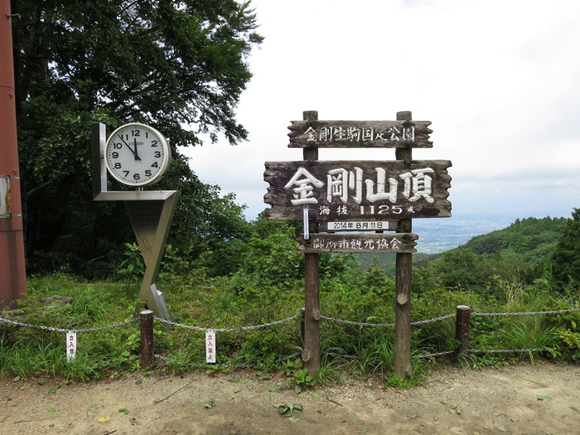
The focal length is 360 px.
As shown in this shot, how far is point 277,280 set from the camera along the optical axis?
23.5 ft

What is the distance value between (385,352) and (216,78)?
12435mm

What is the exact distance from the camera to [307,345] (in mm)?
4266

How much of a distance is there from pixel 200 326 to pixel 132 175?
247 centimetres

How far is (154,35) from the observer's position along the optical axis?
1280 cm

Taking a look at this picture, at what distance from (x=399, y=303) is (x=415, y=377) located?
888 mm

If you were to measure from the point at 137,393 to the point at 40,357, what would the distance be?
4.72 feet

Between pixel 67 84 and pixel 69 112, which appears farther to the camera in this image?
pixel 67 84

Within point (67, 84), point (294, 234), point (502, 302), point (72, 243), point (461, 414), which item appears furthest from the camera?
point (72, 243)

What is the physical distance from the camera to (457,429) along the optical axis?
3.45 m

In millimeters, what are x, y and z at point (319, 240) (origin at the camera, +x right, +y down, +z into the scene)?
(340, 268, 4191)

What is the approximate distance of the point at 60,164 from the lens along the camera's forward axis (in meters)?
8.71

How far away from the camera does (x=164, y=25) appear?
11359 mm

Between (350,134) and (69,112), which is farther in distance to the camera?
(69,112)

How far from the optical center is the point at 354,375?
14.2ft

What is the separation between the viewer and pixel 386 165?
167 inches

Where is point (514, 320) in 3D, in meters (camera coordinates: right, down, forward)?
(3.14, 1.44, 5.08)

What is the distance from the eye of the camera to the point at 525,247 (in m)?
23.2

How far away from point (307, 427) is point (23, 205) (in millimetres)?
9795

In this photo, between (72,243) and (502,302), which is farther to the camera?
(72,243)

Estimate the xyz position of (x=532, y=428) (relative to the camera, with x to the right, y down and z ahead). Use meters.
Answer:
(2.32, 2.03, 3.48)

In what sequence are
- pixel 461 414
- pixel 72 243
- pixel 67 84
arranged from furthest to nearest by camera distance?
pixel 72 243 → pixel 67 84 → pixel 461 414

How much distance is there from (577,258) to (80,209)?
1724 centimetres
